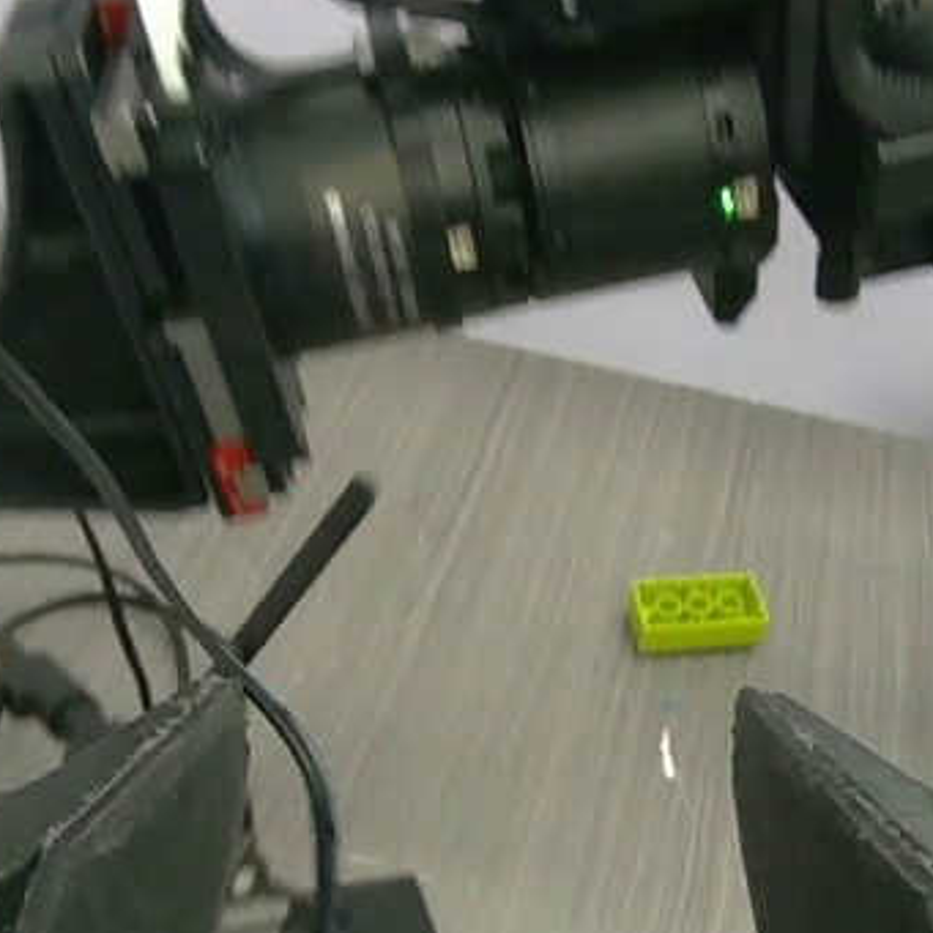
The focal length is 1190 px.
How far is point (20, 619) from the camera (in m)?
0.58
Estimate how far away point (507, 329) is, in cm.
77.1
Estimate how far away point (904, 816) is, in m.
0.10
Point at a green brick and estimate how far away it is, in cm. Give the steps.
Location: (696, 614)
Edge pixels: (630, 617), (767, 610)
Size in pixels = sqrt((767 - 630)**2 + (617 - 610)**2) = 137 px
True size ~ 6.9 cm
Distance = focal length * true size / size in pixels = 1190 * 6.9 / 137 = 59.9 cm
